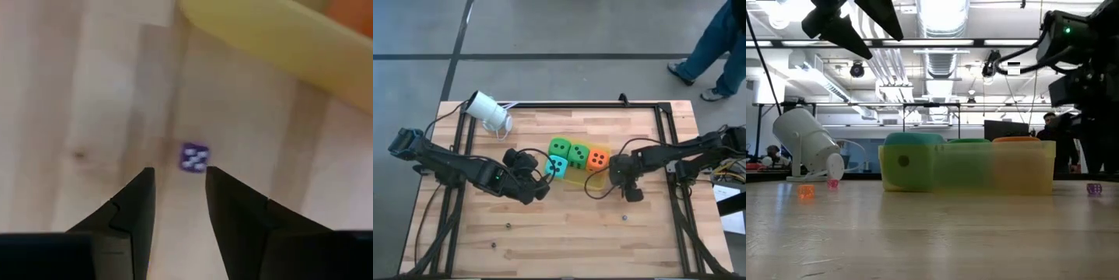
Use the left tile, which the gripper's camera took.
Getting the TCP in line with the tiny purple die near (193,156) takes 0.6 cm right and 0.2 cm up.
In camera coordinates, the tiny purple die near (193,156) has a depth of 13.1 cm.
